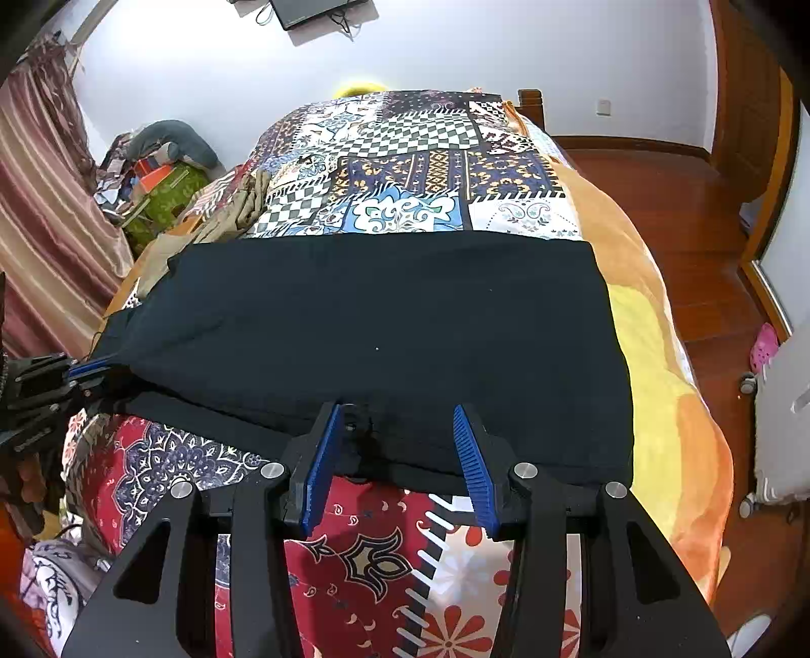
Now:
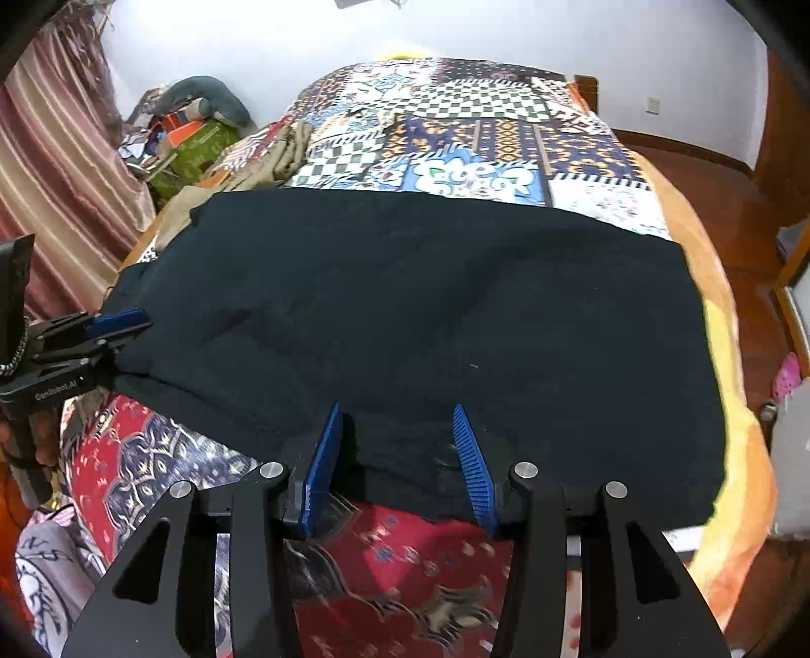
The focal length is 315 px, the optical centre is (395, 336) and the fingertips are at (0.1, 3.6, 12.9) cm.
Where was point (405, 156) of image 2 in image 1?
[347, 198]
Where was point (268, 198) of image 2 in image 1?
[229, 249]
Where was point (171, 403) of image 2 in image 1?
[163, 415]
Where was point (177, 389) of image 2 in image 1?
[177, 400]
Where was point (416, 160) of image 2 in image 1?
[356, 201]
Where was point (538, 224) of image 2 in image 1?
[445, 247]
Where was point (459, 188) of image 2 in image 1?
[389, 223]
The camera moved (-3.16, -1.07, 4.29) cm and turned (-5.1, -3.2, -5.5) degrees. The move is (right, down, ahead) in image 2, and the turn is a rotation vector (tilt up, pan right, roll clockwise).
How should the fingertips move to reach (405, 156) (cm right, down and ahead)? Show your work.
Same point in image 1: (347, 198)
Lens distortion: too large to triangulate
Depth ≈ 28.4 cm
Right of the camera ≈ 1.1 cm
Down from the camera ≈ -18.5 cm
From the fingertips = (right, down, depth) - fingertips = (1.1, -18.5, 28.4) - (0.1, 3.6, 12.9) = (1.0, -22.1, 15.5) cm
Between the fingers? no
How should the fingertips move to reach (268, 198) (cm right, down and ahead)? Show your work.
Same point in image 1: (229, 249)
Lens distortion: too large to triangulate
Depth ≈ 22.6 cm
Right of the camera ≈ -10.5 cm
Down from the camera ≈ -11.4 cm
From the fingertips = (right, down, depth) - fingertips = (-10.5, -11.4, 22.6) - (0.1, 3.6, 12.9) = (-10.6, -15.0, 9.7) cm
Between the fingers? no
